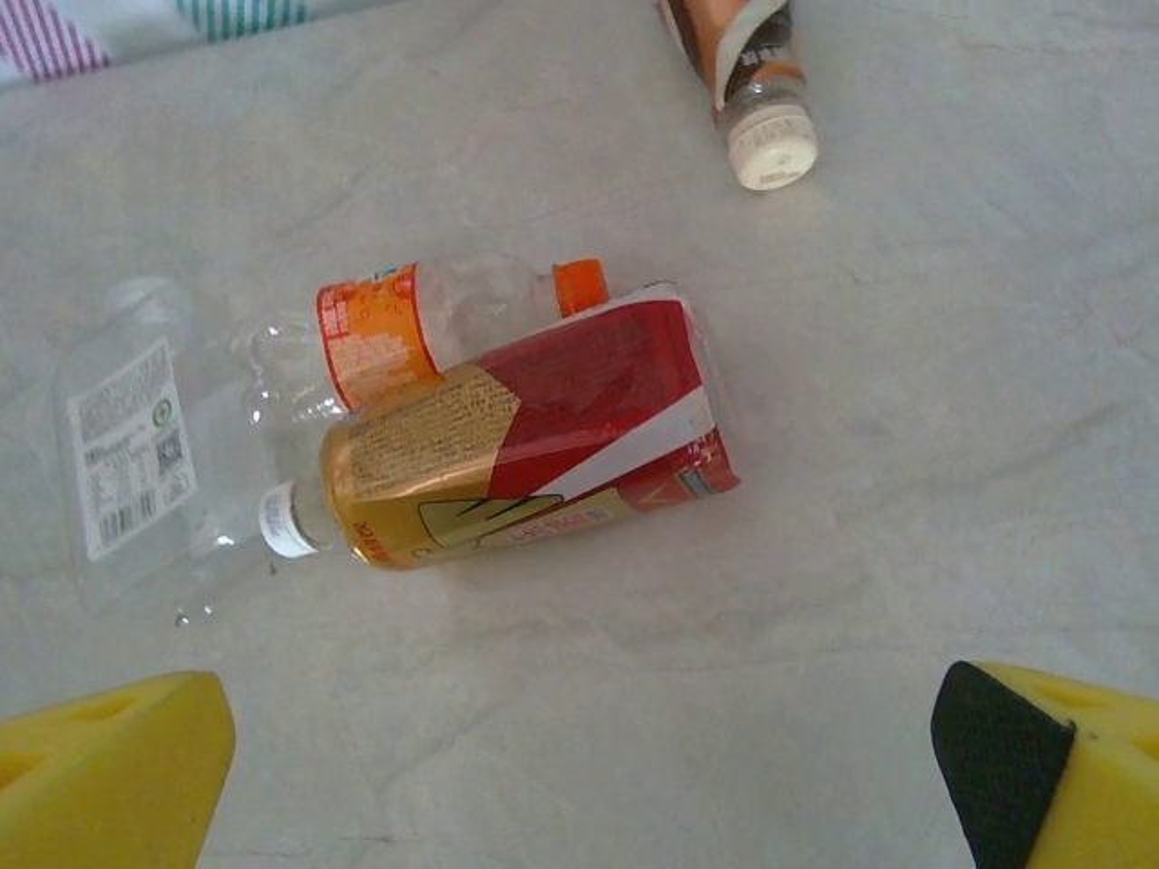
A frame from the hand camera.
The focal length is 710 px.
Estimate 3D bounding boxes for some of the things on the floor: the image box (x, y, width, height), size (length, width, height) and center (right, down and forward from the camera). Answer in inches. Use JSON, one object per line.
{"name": "clear plastic container", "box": [257, 284, 482, 284], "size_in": [7.0, 2.3, 2.6], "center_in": [-1.3, 0.6, 10.3]}

